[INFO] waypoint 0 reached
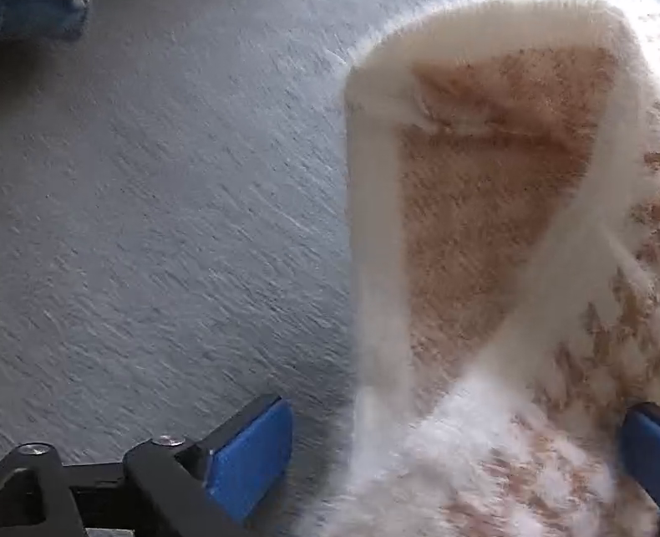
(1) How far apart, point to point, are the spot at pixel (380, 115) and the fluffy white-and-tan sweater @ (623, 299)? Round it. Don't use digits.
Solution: seven centimetres
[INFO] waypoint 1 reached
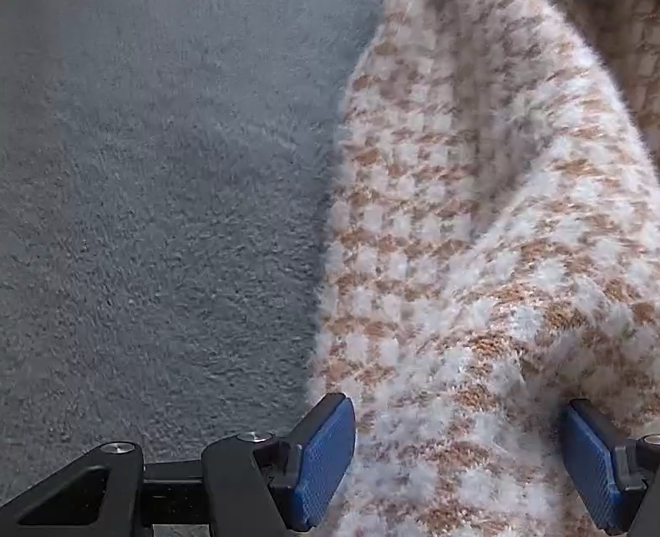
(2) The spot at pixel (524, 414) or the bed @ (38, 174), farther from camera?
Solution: the bed @ (38, 174)
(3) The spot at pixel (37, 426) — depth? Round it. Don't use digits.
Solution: nineteen centimetres
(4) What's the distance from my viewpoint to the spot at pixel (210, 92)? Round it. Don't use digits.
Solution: twenty-three centimetres
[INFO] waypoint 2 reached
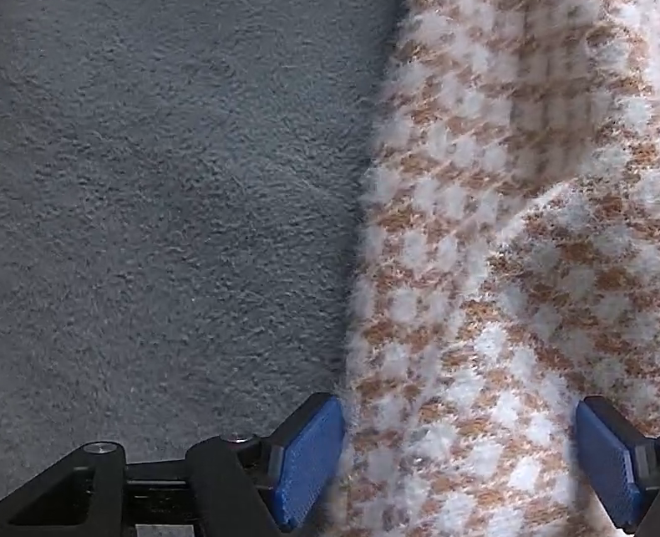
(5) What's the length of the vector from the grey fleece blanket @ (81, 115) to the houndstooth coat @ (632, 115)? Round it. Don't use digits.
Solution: fifteen centimetres
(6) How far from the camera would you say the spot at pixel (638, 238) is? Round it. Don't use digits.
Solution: fourteen centimetres
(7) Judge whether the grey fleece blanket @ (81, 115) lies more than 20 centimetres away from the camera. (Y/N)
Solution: N
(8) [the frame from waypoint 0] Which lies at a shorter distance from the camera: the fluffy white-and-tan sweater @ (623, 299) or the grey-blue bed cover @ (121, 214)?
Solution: the fluffy white-and-tan sweater
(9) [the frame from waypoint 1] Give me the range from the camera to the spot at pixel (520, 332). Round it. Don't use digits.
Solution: fourteen centimetres
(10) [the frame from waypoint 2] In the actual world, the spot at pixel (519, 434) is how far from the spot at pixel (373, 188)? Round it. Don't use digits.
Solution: eight centimetres
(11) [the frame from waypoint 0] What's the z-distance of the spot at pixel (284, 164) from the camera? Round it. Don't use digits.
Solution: twenty-one centimetres
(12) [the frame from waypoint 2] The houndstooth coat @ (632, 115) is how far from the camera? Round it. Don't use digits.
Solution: fourteen centimetres
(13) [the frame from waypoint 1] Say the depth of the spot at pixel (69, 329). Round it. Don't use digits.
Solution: twenty centimetres
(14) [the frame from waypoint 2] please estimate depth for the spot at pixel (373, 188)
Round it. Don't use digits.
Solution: seventeen centimetres
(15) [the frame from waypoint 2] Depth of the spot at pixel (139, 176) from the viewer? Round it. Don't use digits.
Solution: seventeen centimetres
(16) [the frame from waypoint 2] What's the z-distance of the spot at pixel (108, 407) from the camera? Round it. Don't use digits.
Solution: seventeen centimetres
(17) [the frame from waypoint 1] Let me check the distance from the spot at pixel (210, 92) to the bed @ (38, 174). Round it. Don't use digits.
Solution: seven centimetres
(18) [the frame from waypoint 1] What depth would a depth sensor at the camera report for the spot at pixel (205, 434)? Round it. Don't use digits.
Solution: nineteen centimetres
